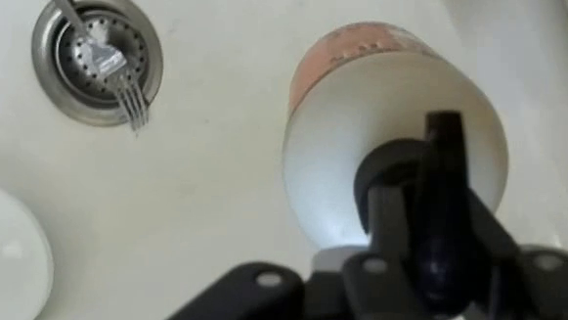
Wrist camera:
* **farther item, point column 487, row 187 vs point column 155, row 7:** point column 155, row 7
* **closer one (point column 514, row 212, the drain):** point column 514, row 212
